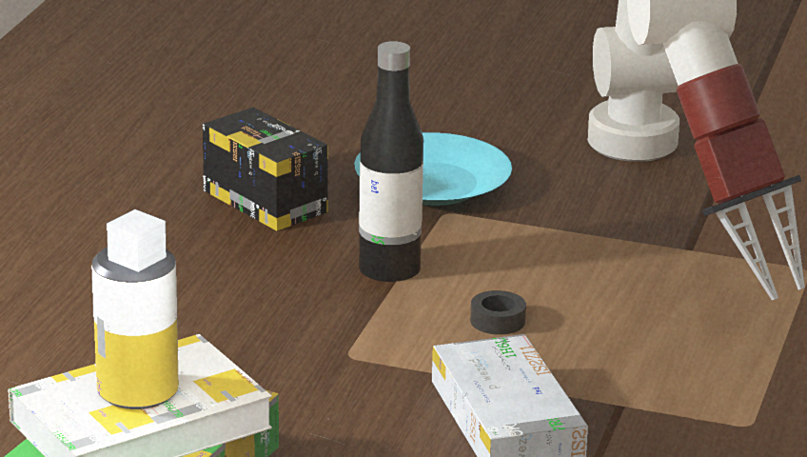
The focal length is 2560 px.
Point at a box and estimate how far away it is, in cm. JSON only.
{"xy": [507, 399], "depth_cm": 219.7}
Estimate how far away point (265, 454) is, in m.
2.147
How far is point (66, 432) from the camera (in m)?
2.020
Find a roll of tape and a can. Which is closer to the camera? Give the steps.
Roll of tape: pixel (498, 312), depth ≈ 237.4 cm
Can: pixel (135, 331), depth ≈ 201.7 cm
Compare the depths: 201.7 < 237.4
Closer to the camera: can
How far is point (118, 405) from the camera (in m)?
2.050
